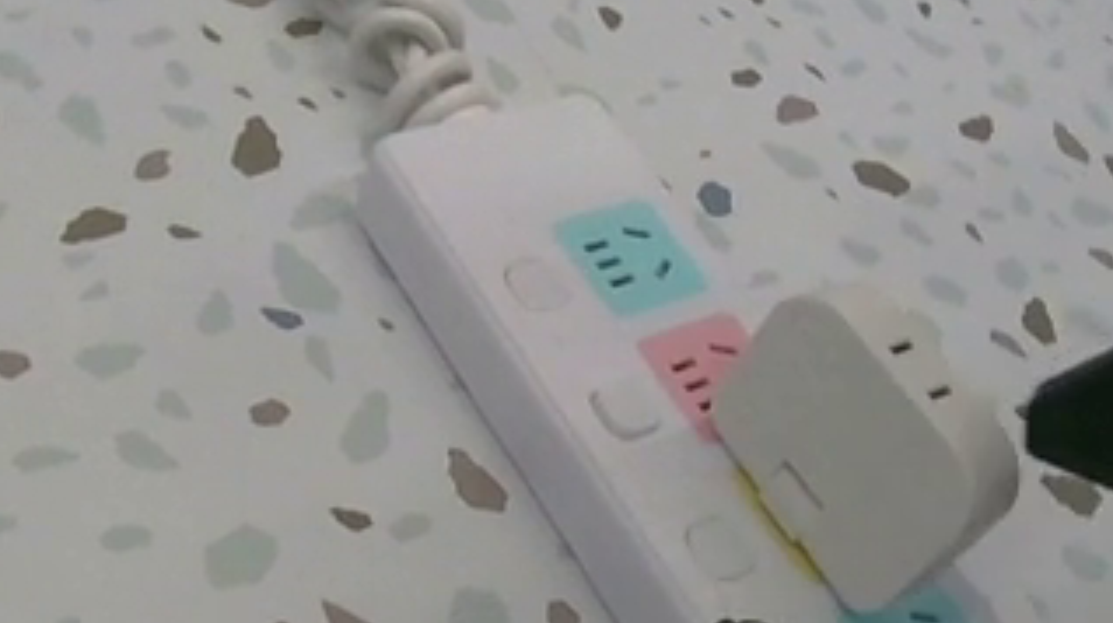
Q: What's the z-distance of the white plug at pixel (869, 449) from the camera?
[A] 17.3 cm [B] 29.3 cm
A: [B]
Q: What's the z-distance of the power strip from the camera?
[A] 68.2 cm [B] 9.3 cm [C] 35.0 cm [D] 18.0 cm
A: [C]
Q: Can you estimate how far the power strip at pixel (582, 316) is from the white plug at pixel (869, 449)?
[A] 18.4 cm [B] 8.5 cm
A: [B]
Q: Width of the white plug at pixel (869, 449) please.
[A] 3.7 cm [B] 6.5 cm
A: [B]
